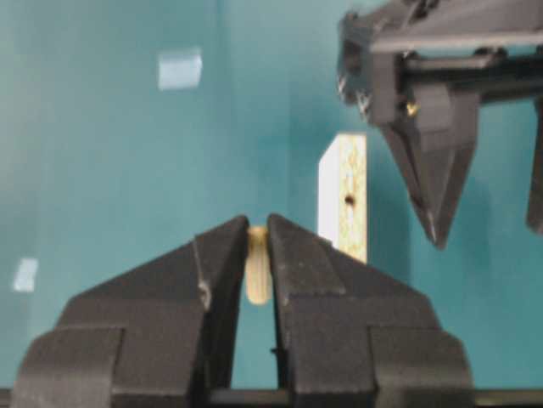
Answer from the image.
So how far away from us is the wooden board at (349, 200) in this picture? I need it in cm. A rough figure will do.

Around 32 centimetres.

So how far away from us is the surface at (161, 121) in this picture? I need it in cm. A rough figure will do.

Around 36 centimetres.

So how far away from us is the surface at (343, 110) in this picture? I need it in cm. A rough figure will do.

Around 37 centimetres.

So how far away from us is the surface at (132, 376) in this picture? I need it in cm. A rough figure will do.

Around 8 centimetres.

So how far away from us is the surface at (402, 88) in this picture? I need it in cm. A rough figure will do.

Around 24 centimetres.

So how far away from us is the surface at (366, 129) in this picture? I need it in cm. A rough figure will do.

Around 37 centimetres.

